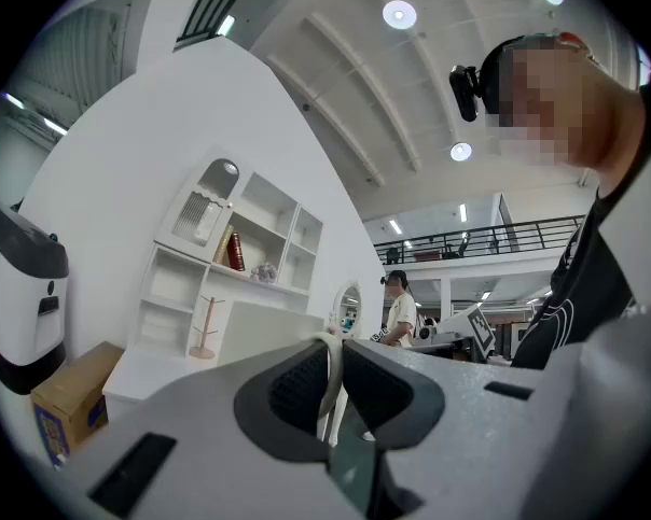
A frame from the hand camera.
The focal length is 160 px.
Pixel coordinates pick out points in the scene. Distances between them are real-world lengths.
The point at 262,188 and the point at 286,123 sit about 99 cm from each other.
Of the point at 360,248 and the point at 259,204, the more remote from the camera is the point at 360,248.
The z-distance from the camera to the point at 262,188 is 103 cm.
The point at 208,251 sits 71 cm from the camera.
The straight-line distance between the point at 208,251 and the point at 259,204 is 57 cm.
Going straight from the point at 326,244 to the point at 259,145 covers 110 cm.
